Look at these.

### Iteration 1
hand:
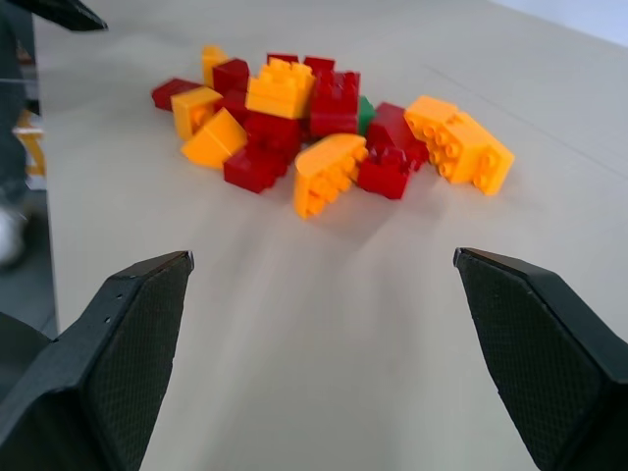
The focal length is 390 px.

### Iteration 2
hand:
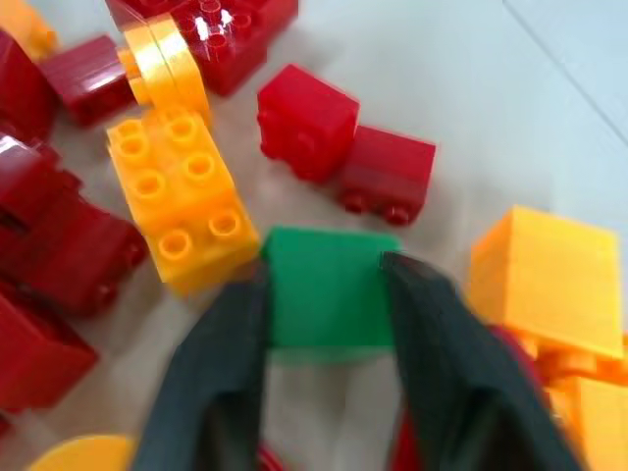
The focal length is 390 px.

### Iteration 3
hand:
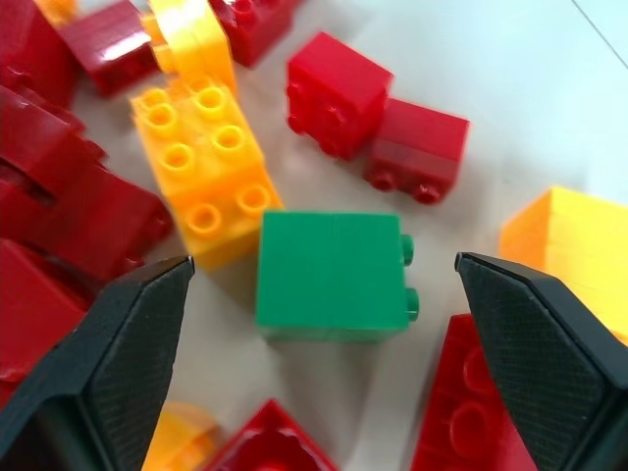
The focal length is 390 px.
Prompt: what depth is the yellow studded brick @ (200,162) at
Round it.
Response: 11 cm.

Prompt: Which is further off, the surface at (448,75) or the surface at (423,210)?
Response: The surface at (448,75).

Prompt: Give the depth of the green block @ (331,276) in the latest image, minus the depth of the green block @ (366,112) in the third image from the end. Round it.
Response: -17 cm.

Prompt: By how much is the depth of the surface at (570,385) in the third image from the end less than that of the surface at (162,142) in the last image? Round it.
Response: 5 cm.

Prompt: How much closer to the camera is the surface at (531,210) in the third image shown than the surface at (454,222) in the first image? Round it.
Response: 13 cm.

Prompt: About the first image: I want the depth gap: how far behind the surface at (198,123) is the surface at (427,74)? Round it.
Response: 17 cm.

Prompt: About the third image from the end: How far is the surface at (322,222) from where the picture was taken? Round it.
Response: 24 cm.

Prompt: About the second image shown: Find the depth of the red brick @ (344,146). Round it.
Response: 13 cm.

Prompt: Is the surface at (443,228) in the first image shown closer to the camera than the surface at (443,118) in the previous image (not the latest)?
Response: No.

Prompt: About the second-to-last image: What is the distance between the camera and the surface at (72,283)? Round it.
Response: 11 cm.

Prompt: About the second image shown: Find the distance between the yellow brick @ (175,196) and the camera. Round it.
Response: 11 cm.

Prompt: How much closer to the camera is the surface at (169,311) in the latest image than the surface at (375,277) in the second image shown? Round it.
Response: 2 cm.

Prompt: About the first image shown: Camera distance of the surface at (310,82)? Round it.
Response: 25 cm.

